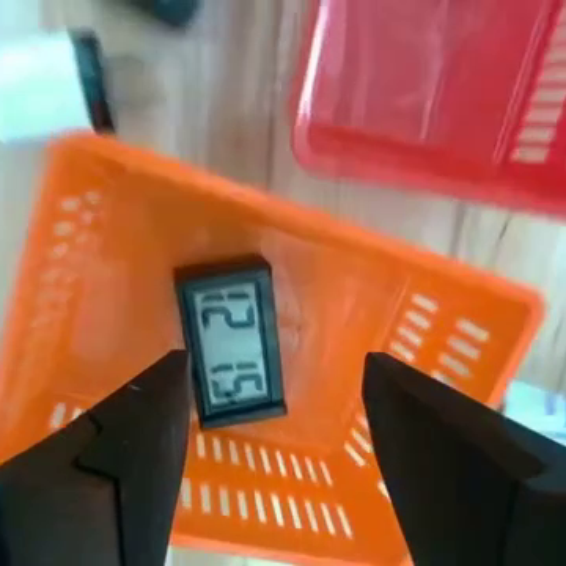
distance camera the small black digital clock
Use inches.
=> 7.5
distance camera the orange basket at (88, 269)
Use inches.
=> 7.3
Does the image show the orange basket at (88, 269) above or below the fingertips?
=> above
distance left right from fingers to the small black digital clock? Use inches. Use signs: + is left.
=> +0.3
